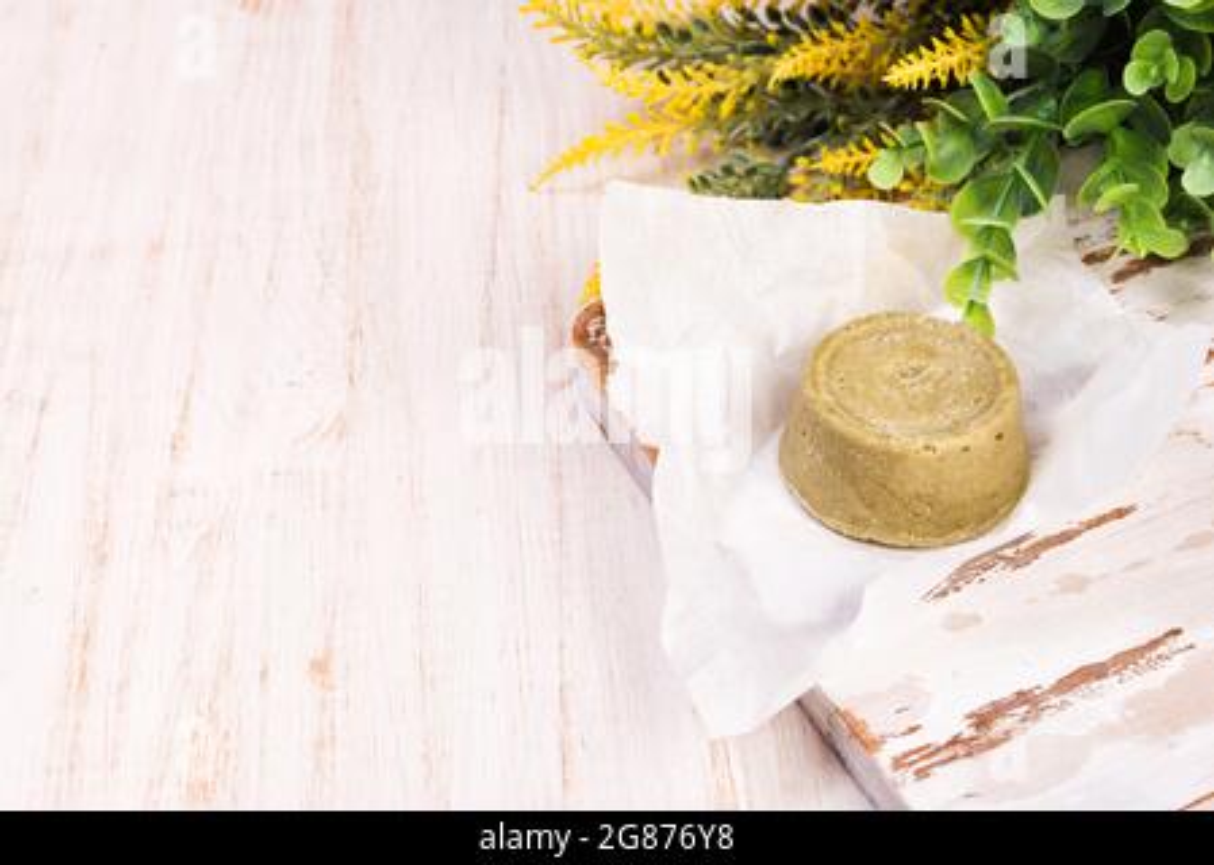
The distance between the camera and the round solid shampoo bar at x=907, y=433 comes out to 69.9 cm.
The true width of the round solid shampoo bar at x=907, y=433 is 6.2 cm.
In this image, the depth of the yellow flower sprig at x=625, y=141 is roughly 82.8 cm.
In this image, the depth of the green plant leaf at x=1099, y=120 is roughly 74.0 cm.
